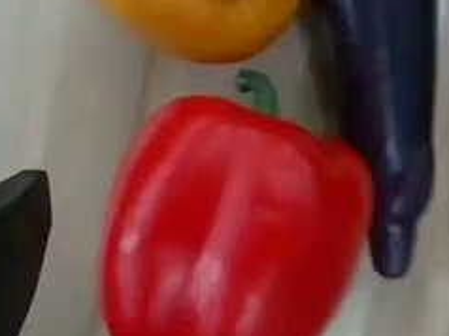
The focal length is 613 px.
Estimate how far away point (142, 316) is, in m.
0.149
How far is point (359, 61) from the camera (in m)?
0.184
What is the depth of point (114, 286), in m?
0.152
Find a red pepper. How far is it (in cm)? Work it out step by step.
Location: (230, 242)
Opposite edges: (111, 203), (343, 292)
Apparent span = sqrt((343 - 111)^2 + (292 - 203)^2) = 248 px
Real span: about 6.4 cm
Depth = focal length * real span / apparent span = 613 * 6.4 / 248 = 15.8 cm
